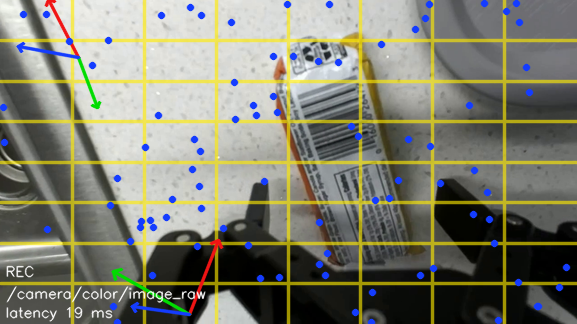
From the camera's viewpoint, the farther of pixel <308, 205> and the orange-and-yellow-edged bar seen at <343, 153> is pixel <308, 205>.
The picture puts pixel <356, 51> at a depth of 0.128 m.
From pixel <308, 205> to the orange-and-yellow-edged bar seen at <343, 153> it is 0.050 m.
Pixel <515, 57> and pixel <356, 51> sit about 0.071 m from each other.
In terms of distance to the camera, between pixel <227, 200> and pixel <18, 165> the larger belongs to pixel <18, 165>.
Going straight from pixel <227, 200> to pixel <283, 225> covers 0.034 m.
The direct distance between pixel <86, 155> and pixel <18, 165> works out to 0.288 m.
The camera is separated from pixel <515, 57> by 0.140 m.
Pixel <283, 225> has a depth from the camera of 0.186 m.
